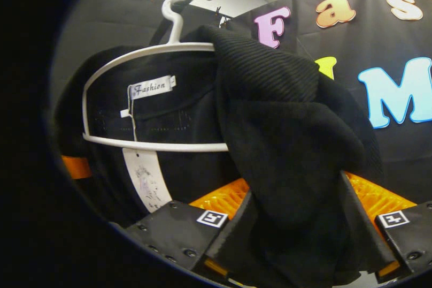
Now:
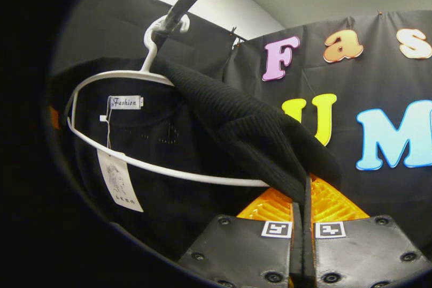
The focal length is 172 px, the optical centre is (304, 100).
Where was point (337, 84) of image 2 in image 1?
[334, 47]
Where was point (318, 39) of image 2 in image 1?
[308, 8]
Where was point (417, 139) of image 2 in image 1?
[419, 94]
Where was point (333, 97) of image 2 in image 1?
[333, 59]
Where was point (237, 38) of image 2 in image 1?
[223, 17]
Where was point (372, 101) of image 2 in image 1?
[371, 61]
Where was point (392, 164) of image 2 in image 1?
[399, 120]
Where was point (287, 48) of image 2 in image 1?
[278, 19]
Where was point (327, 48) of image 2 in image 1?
[319, 14]
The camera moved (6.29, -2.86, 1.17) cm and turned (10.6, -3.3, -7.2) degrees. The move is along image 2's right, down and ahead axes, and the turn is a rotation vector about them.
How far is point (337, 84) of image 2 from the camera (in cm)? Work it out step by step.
In image 1: (334, 47)
Lens distortion: too large to triangulate
Depth by eye ~ 81.7 cm
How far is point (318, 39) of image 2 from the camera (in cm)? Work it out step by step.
In image 1: (308, 8)
Lens distortion: too large to triangulate
Depth by eye ~ 97.9 cm
